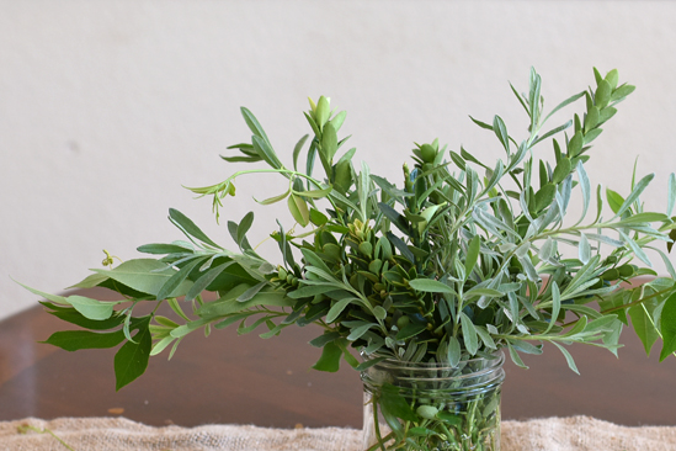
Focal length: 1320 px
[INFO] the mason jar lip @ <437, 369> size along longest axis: 8.4 cm
